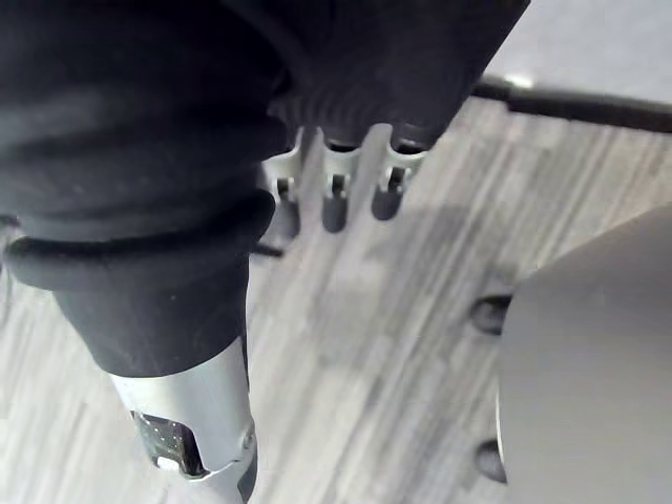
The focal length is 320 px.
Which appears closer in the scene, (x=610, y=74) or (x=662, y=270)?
(x=662, y=270)

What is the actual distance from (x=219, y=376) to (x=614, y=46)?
527 mm

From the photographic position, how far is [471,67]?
70 millimetres

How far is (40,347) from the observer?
1084 millimetres

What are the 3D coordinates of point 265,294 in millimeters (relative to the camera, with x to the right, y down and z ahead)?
(-134, 64, 680)

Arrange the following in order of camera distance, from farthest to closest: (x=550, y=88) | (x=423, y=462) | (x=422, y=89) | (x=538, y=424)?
(x=423, y=462)
(x=550, y=88)
(x=538, y=424)
(x=422, y=89)

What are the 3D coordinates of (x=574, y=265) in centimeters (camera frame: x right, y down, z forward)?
(12.8, 0.0, 16.3)

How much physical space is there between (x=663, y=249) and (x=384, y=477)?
540 millimetres

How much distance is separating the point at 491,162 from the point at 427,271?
7.99 inches

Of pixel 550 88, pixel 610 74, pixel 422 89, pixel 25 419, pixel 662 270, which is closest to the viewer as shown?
pixel 422 89

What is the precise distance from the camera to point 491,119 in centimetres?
52.1

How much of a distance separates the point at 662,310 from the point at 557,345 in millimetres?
42

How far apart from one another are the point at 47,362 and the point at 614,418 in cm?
141.8

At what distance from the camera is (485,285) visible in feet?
1.631

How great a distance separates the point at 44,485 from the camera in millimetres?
952

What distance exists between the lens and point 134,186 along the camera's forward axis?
1.67 inches

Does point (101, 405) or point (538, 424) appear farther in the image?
point (101, 405)

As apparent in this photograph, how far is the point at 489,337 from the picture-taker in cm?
48.9

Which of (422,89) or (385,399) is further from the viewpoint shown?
(385,399)

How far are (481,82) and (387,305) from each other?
38.7cm

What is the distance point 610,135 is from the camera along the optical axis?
17.68 inches

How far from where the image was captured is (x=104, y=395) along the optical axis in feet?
2.878

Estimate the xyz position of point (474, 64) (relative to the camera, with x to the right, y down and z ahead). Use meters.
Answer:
(0.032, -0.044, 0.070)
